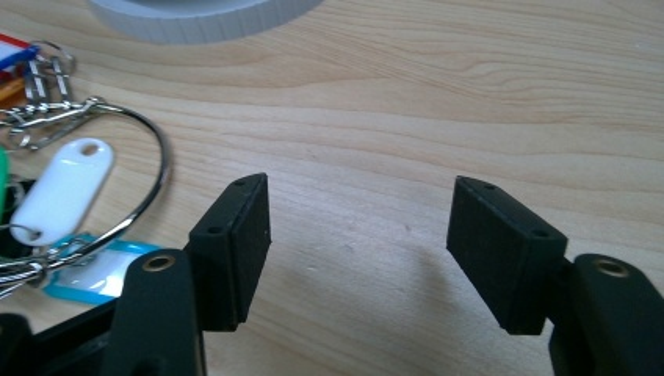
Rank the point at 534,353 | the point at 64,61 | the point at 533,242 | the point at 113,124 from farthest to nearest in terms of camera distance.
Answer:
the point at 64,61 > the point at 113,124 > the point at 534,353 > the point at 533,242

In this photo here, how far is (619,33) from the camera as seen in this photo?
0.173 meters

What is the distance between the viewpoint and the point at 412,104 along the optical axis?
153 millimetres

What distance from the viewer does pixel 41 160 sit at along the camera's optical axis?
0.145m

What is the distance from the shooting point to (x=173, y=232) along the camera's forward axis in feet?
0.412

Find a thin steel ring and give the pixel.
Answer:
(147, 195)

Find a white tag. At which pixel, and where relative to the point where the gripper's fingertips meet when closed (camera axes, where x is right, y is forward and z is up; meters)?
(63, 188), offset (-0.113, 0.019, 0.006)

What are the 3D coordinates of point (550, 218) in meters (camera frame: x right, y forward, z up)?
(0.080, 0.123, -0.011)

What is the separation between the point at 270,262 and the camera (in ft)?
0.389

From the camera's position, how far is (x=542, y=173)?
13.3 cm

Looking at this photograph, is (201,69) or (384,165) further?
(201,69)

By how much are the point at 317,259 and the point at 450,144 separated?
7.2 cm

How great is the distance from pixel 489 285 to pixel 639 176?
10.2 centimetres

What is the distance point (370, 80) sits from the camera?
0.161m

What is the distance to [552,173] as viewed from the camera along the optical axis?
0.133 metres

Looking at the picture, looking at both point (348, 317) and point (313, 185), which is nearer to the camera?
point (348, 317)

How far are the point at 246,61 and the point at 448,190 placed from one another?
4.56 inches

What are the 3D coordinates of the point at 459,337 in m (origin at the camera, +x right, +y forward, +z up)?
(0.040, 0.105, -0.046)

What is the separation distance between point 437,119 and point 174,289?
0.126 m
